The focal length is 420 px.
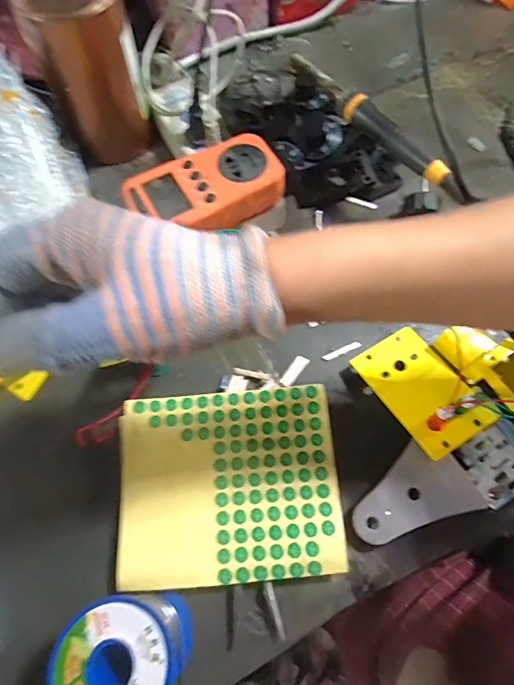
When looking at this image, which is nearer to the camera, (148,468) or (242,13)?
(148,468)

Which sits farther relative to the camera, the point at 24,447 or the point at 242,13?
the point at 242,13

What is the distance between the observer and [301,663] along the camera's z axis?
0.904 m

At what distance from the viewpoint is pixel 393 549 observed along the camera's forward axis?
30.0 centimetres

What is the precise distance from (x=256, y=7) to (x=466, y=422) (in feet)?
1.688

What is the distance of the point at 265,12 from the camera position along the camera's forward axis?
50.3 cm

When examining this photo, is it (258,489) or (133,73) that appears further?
(133,73)

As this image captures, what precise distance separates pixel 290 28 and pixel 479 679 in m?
0.695

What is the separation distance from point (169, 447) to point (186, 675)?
0.482 ft

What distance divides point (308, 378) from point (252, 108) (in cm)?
27.6

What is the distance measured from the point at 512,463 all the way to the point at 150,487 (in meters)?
0.259

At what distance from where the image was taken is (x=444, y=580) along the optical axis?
431 millimetres

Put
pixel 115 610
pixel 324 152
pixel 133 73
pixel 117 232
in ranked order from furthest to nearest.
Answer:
pixel 324 152, pixel 133 73, pixel 115 610, pixel 117 232

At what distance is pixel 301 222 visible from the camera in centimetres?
41.7

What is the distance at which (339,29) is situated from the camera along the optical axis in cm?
53.7

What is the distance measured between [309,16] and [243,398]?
49.9 centimetres

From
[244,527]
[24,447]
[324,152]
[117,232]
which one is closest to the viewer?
[117,232]

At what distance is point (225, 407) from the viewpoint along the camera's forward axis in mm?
322

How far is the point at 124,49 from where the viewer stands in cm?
36.5

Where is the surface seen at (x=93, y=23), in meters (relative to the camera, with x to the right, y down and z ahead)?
(-0.131, -0.258, 0.337)

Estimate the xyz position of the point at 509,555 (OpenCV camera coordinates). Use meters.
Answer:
(0.240, 0.202, 0.397)

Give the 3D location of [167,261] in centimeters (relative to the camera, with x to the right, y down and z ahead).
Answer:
(-3.4, -3.1, 15.7)

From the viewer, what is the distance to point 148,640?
0.754ft
